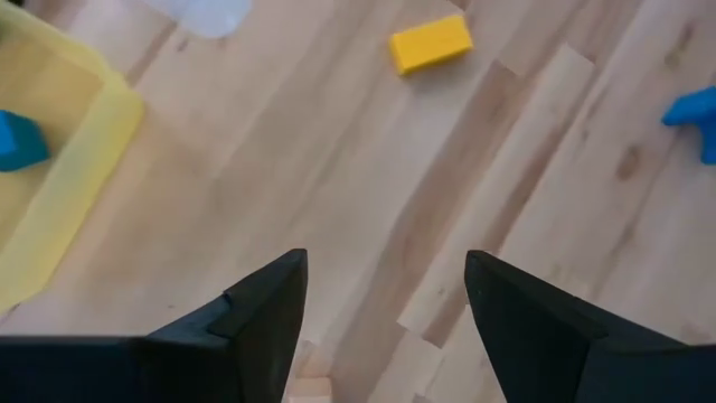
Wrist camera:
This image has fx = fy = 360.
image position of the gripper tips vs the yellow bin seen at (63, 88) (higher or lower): lower
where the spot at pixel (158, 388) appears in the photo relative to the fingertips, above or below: below
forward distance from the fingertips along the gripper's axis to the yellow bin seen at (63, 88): 177 millimeters
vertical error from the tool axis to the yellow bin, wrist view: 46 millimeters up
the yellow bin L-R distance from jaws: 227 millimeters to the left
